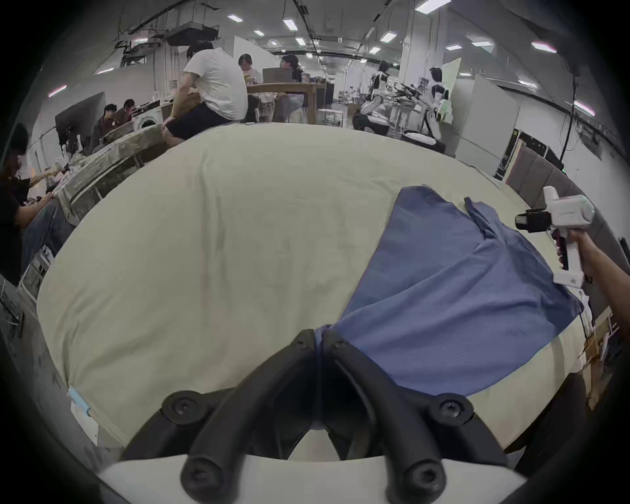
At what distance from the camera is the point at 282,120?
1.891m

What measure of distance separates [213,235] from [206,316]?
0.117 m

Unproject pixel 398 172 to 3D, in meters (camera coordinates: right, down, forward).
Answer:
(0.226, -0.217, 0.447)

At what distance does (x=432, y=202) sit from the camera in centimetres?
32.5

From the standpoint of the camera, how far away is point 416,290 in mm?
187

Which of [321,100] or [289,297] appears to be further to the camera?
[321,100]

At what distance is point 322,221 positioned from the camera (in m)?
0.265

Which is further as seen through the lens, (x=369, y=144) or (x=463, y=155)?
(x=463, y=155)

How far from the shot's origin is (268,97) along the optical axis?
5.954ft

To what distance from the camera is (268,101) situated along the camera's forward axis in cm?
186.4

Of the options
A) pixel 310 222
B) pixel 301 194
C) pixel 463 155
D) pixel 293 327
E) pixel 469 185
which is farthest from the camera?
pixel 463 155

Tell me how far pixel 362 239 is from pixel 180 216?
0.287m

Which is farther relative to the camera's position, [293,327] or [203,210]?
[203,210]

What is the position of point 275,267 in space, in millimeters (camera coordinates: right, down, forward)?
(-44, 17, 202)

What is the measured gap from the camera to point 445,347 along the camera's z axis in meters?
0.151

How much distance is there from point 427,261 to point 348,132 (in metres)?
0.804

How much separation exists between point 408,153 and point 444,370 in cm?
76.5

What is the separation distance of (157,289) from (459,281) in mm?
372

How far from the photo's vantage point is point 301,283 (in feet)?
0.626

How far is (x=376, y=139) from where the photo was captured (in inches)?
28.70

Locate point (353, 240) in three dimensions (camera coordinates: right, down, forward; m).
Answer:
(0.050, -0.016, 0.242)

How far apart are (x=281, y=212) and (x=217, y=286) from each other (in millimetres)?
145

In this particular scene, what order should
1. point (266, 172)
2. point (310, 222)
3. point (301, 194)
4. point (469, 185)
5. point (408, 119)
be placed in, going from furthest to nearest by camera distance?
1. point (408, 119)
2. point (469, 185)
3. point (266, 172)
4. point (301, 194)
5. point (310, 222)
